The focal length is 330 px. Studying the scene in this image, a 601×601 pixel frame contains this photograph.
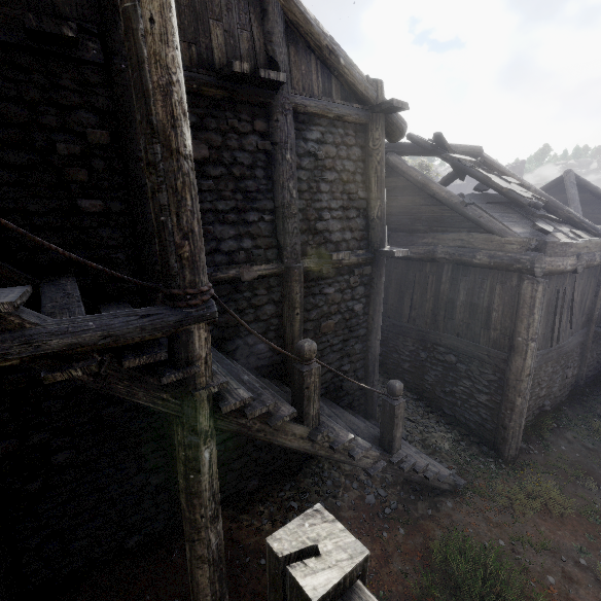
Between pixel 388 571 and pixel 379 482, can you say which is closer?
pixel 388 571

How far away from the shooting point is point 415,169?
10.1 metres

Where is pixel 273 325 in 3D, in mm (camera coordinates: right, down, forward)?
(-538, 491, 6392)

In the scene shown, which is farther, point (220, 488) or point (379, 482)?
point (379, 482)

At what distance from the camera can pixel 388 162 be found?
10.6 metres

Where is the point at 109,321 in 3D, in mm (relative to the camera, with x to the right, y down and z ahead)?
(-1614, 178, 2728)

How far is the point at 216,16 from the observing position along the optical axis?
4845 millimetres

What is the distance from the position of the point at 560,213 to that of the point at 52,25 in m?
13.6

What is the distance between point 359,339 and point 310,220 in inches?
128

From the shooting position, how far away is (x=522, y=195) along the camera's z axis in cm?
875

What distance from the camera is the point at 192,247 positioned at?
3.01m

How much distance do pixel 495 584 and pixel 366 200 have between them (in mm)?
7159

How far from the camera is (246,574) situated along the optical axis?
5.54 meters

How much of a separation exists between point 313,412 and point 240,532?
359cm

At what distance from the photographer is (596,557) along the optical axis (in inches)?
250

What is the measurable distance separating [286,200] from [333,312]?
104 inches

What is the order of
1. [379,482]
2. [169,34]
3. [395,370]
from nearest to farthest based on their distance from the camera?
[169,34], [379,482], [395,370]

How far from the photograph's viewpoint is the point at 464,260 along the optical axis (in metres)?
9.09

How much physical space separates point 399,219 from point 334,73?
5604 mm

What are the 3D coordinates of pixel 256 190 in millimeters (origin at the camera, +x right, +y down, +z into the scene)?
(-769, -1911, 5720)

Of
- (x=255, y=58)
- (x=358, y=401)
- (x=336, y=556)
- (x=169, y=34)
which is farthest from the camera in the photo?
(x=358, y=401)

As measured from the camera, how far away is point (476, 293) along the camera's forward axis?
8.92 meters

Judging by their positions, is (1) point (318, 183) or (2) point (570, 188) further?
(2) point (570, 188)
